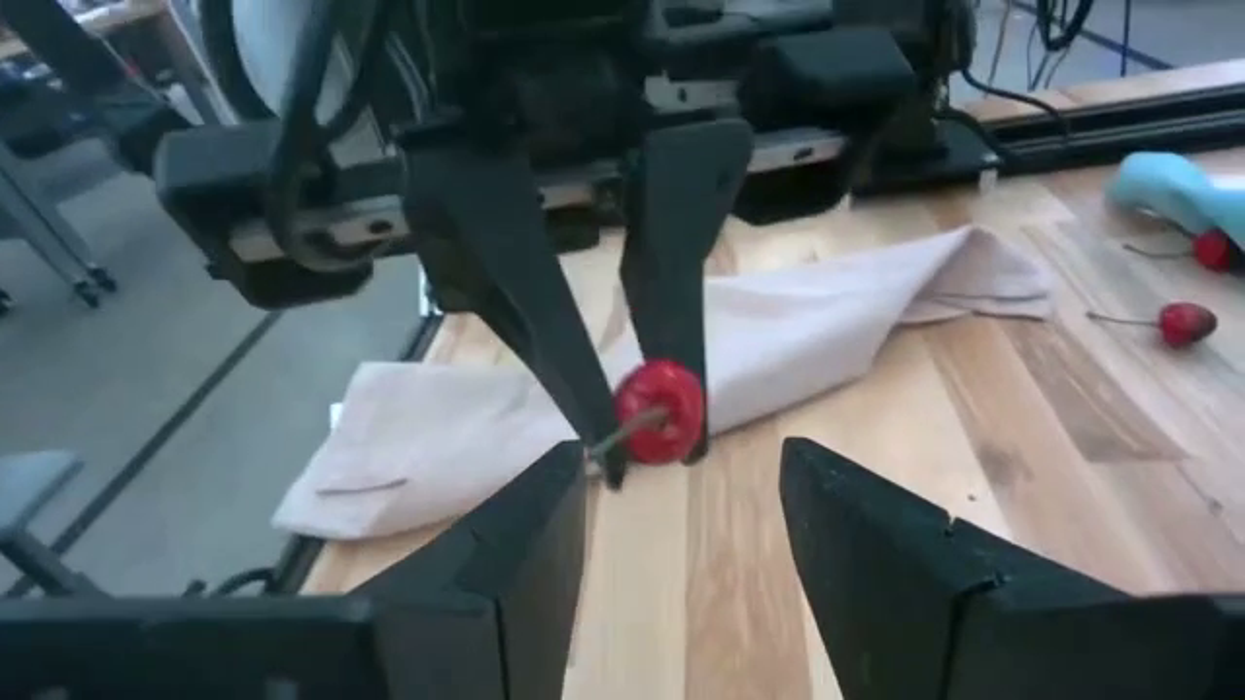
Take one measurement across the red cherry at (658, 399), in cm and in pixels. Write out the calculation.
Actual span ≈ 2.1 cm
Edges: (646, 362), (678, 458)
Span in the image = √((678 − 646)² + (458 − 362)²) = 101 px
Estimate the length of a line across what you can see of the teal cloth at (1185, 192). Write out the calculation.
Actual span ≈ 3.6 cm
Edges: (1174, 221), (1196, 165)
Span in the image = √((1196 − 1174)² + (221 − 165)²) = 60 px
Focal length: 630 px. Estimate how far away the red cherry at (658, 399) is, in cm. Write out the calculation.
Depth = focal length × actual span ÷ span in the image = 630 × 2.1 ÷ 101 = 13.1 cm
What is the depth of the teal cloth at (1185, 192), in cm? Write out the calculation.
Depth = focal length × actual span ÷ span in the image = 630 × 3.6 ÷ 60 = 37.8 cm
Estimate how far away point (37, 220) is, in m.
2.480
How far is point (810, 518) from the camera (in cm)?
9.3
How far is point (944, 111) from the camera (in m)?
0.509
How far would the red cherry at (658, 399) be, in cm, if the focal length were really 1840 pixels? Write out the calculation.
Depth = focal length × actual span ÷ span in the image = 1840 × 2.1 ÷ 101 = 38.3 cm
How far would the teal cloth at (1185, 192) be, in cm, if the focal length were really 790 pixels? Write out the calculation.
Depth = focal length × actual span ÷ span in the image = 790 × 3.6 ÷ 60 = 47.4 cm
